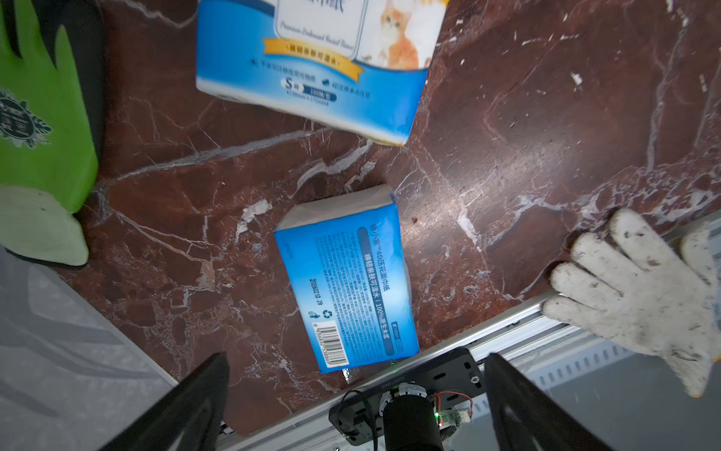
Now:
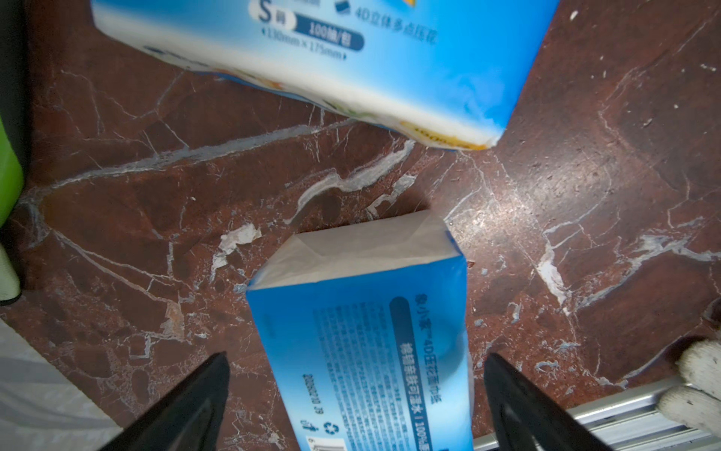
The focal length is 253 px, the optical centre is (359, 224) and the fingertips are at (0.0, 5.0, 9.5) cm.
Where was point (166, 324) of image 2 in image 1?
[200, 279]
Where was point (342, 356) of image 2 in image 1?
[332, 265]
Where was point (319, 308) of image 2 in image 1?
[318, 237]
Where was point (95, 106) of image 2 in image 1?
[153, 120]
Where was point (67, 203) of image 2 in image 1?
[128, 190]
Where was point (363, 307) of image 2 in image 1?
[342, 234]
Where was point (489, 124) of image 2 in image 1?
[399, 133]
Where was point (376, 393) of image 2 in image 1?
[353, 287]
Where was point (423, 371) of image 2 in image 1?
[378, 270]
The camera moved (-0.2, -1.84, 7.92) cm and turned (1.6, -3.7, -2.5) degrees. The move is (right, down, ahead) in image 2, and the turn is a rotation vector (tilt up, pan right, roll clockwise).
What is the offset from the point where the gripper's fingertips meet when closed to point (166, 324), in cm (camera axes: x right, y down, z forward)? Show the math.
Same point in image 1: (200, 279)
Lens distortion: small
With the camera's turn undone = (200, 279) rotated by (-1.6, 3.7, 2.5) degrees = (219, 278)
Disparity in x = 219 - 166 = 53 px
Pixels from centre = 219 - 359 = -140 px
Depth = (focal length × move right - pixels from centre × move ahead) / disparity = (253 × (-0.2) - (-140) × 7.92) / 53 = (-50.6 - (-1108.8)) / 53 = 1058.2 / 53 = 20.0 cm
Right of the camera ≈ -15.3 cm
Down from the camera ≈ 7.5 cm
Offset = (right, down, depth) - fingertips = (-15.3, 7.5, 20.0) - (0.0, 5.0, 9.5) = (-15.3, 2.5, 10.5) cm
Would the fingertips close on that exact spot? no
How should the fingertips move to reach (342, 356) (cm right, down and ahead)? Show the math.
Same point in image 1: (332, 265)
Lens distortion: small
With the camera's turn undone = (332, 265) rotated by (-1.6, 3.7, 2.5) degrees = (346, 271)
Disparity in y = 271 - 356 = -85 px
Pixels from centre = 271 - 224 = 47 px
Depth = (focal length × move down - pixels from centre × move ahead) / disparity = (253 × (-1.84) - 47 × 7.92) / (-85) = (-465.52 - 372.24) / (-85) = -837.76 / (-85) = 9.9 cm
Right of the camera ≈ -0.7 cm
Down from the camera ≈ 4.8 cm
Offset = (right, down, depth) - fingertips = (-0.7, 4.8, 9.9) - (0.0, 5.0, 9.5) = (-0.7, -0.2, 0.4) cm
Would the fingertips close on that exact spot? yes
